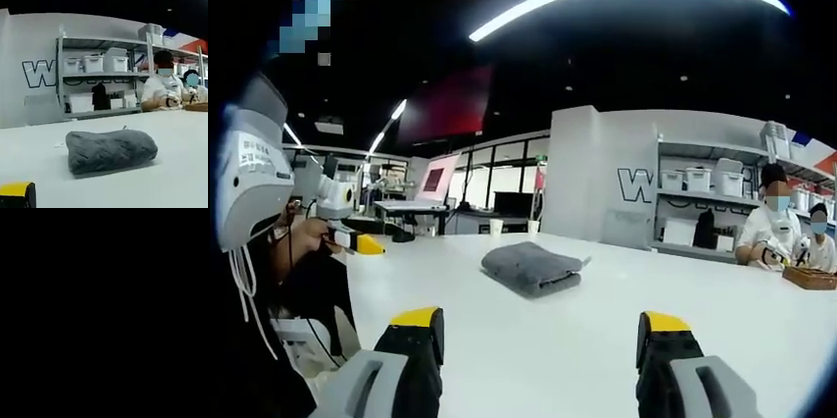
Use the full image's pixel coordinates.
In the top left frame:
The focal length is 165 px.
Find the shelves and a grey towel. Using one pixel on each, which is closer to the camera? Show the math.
Shelves: pixel (97, 74), depth ≈ 231.7 cm
Grey towel: pixel (109, 150), depth ≈ 34.1 cm
Comparison: 34.1 < 231.7
Closer: grey towel
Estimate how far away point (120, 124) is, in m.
0.894
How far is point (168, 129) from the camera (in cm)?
71.8
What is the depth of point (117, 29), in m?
3.088
